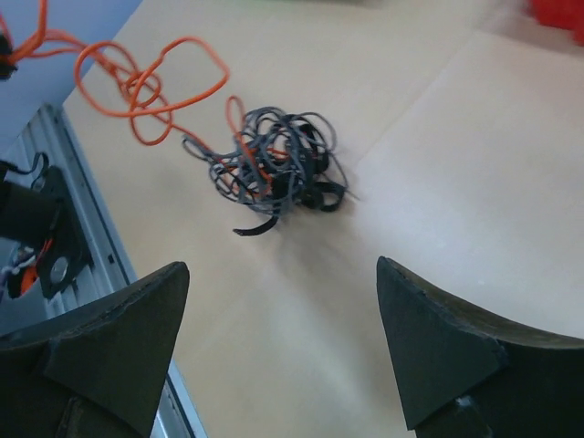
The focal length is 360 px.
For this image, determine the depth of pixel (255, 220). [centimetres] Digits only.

28.0

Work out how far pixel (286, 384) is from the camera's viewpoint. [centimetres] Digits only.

22.0

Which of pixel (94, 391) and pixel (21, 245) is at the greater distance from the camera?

pixel (21, 245)

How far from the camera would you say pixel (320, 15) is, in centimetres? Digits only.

32.8

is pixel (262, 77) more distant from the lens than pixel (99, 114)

No

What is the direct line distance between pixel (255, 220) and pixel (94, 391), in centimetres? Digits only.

20.5

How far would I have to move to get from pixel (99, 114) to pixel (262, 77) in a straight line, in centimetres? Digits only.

28.1

